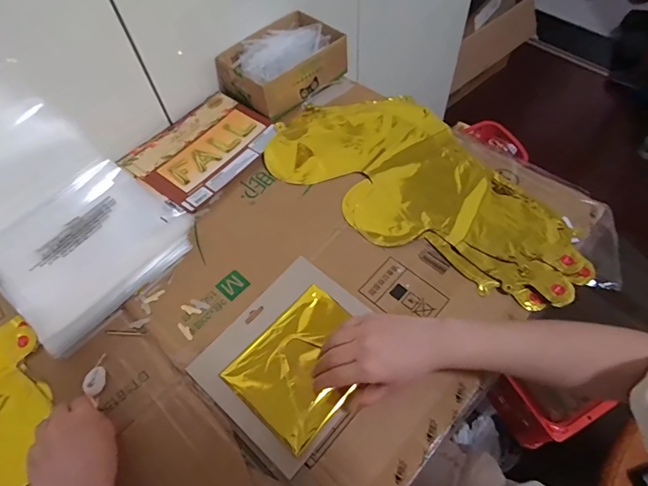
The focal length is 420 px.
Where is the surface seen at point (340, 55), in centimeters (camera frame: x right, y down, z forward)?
(2.8, -32.4, 71.8)

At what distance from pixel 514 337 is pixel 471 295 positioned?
0.106 metres

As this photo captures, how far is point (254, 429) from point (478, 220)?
0.382 metres

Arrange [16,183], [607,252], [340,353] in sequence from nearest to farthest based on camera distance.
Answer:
[340,353], [607,252], [16,183]

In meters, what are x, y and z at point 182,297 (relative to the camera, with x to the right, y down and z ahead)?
(-0.179, 0.068, 0.522)

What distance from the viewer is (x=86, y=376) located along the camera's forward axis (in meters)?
0.475

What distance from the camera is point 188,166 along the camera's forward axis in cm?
63.5

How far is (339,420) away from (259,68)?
1.790ft

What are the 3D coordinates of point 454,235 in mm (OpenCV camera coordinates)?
(172, -10, 553)

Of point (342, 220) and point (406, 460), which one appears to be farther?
point (342, 220)

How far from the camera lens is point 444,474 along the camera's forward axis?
0.519m

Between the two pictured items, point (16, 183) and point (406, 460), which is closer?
point (406, 460)

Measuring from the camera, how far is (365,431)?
43.2 cm

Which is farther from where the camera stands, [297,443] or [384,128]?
[384,128]

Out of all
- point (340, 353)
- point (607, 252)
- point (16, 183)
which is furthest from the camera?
point (16, 183)

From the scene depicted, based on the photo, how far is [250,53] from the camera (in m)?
0.690

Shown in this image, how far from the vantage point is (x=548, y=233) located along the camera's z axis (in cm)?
55.1

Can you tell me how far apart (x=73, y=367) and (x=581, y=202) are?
683mm

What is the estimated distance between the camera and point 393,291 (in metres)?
0.516

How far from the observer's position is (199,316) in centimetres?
50.9

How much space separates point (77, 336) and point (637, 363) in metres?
0.590

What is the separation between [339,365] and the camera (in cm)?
41.5

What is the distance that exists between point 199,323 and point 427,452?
29.3cm
